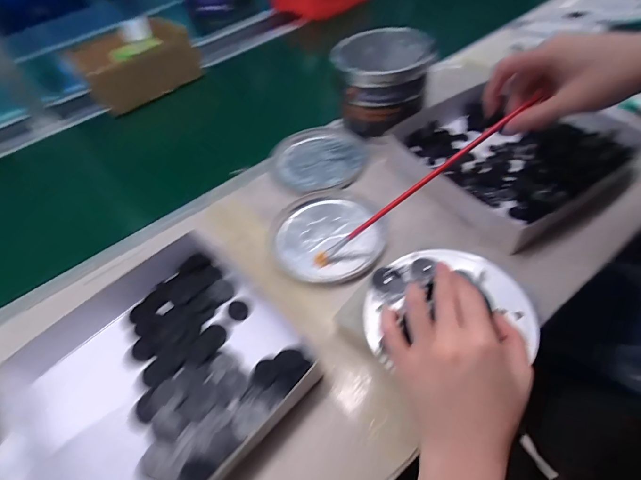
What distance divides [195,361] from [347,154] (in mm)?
322

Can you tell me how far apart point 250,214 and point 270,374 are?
20.3 cm

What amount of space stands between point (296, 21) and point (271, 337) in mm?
883

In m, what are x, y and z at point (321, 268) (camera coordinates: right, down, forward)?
(0.001, 0.031, 0.362)

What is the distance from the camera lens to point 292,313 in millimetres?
325

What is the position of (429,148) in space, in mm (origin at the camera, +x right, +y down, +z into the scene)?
(146, -123, 455)

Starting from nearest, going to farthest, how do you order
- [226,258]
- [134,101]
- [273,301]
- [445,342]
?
[445,342] → [273,301] → [226,258] → [134,101]

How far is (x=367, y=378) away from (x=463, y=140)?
13.35 inches

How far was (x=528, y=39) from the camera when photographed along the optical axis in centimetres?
56.7

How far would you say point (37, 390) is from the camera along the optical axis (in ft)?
0.988

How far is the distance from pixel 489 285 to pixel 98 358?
359 millimetres

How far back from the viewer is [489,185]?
15.82 inches

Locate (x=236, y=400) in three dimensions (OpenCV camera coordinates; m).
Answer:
(-0.070, 0.134, 0.284)

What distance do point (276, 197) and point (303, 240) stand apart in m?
0.083

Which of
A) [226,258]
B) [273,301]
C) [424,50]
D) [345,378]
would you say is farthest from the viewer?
[424,50]

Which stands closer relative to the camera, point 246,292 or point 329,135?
point 246,292

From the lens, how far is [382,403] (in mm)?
266

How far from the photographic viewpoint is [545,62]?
0.261 meters

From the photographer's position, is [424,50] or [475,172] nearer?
[475,172]

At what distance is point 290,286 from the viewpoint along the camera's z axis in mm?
343

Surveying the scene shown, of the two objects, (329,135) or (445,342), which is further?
(329,135)

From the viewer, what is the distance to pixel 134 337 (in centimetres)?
33.7

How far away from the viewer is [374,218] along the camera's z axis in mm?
340
